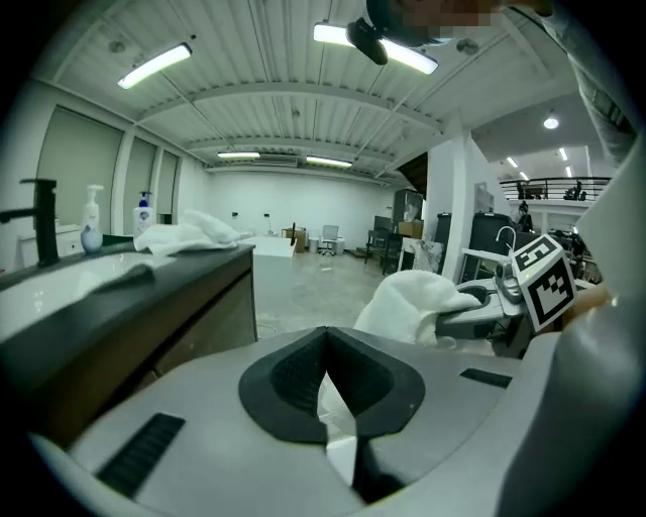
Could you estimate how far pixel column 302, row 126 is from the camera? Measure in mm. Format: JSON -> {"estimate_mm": 2639}
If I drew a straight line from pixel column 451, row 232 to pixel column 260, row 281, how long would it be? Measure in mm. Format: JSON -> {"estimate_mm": 2542}
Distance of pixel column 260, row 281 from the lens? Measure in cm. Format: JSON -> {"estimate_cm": 123.9}
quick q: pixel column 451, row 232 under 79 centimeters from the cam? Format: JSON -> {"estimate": false}
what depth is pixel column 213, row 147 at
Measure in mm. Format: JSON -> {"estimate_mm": 2975}
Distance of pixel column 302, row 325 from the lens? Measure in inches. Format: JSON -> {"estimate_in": 48.0}
